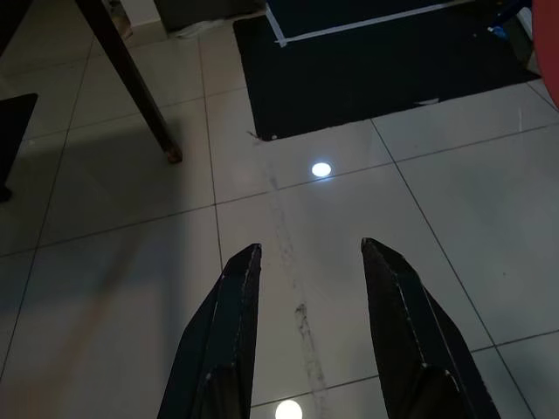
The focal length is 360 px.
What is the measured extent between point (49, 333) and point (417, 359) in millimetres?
1057

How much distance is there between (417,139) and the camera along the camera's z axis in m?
1.09

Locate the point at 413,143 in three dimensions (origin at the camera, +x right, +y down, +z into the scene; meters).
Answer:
(0.388, -0.201, 1.076)

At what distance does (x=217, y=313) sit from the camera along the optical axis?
77mm

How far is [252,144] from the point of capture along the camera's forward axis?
1.17m

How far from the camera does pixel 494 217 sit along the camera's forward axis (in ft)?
2.96

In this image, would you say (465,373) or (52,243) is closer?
(465,373)

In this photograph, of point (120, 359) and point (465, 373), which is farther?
point (120, 359)

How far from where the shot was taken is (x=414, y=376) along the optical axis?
0.233 ft

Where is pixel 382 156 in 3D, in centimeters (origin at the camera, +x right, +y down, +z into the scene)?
(29.0, -16.0, 106.4)

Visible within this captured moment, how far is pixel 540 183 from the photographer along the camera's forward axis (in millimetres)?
932

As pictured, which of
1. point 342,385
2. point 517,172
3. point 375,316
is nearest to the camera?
point 375,316

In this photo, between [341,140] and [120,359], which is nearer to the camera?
[120,359]

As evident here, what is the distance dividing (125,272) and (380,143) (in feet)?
2.69

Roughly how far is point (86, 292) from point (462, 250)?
958mm

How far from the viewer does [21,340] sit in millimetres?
890

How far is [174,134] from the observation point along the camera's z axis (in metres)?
1.26

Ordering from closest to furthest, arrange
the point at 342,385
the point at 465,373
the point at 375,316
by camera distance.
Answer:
the point at 465,373 < the point at 375,316 < the point at 342,385

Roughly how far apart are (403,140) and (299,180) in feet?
1.14

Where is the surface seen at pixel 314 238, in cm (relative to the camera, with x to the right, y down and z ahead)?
(7.7, 7.3, 93.5)

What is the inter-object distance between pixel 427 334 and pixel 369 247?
1.59 inches

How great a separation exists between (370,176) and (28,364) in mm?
991

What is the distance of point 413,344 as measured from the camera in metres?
0.07
